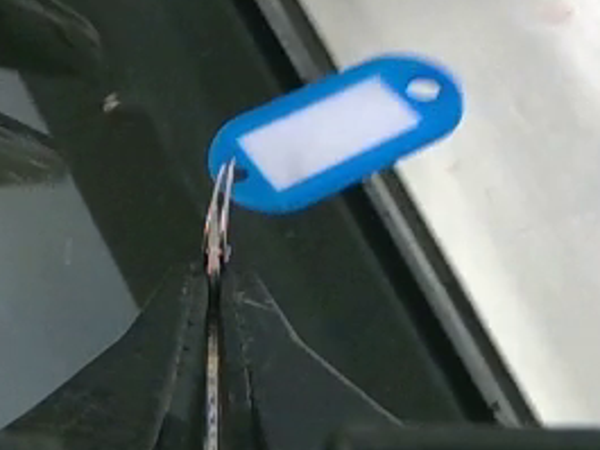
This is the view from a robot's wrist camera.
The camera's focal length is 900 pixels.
Work out how long the blue tag is. 4.5 centimetres
Depth of the blue tag from the viewer? 15.6 centimetres
